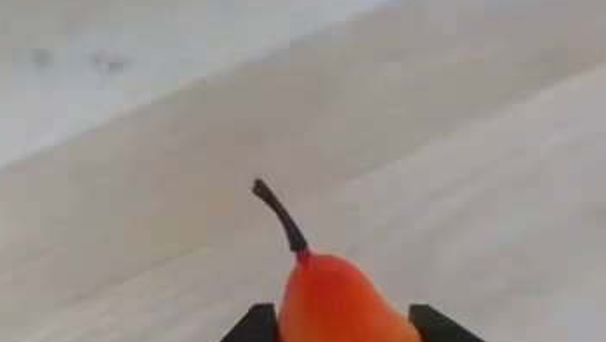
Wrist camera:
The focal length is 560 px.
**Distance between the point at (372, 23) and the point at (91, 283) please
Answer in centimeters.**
About 12.2 centimeters.

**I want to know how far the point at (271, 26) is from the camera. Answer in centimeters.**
About 18.0 centimeters.

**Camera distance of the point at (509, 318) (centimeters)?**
About 20.0 centimeters.

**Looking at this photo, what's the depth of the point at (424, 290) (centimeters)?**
About 19.3 centimeters.

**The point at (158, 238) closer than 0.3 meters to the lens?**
Yep.

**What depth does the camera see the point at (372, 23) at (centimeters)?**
About 18.7 centimeters.

